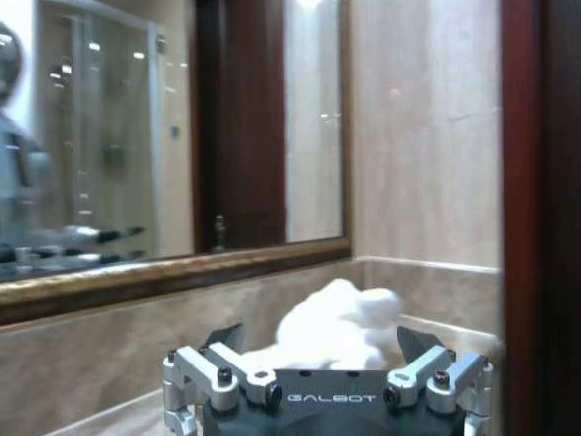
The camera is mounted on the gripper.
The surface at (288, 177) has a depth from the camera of 1.25 meters.
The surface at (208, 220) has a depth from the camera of 1.72 meters.
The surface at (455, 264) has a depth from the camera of 0.82 meters.
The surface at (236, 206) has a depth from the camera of 1.61 meters.
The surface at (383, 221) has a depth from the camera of 0.98 meters.
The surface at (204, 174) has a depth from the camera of 1.72 meters.
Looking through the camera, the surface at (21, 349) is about 0.45 meters away.
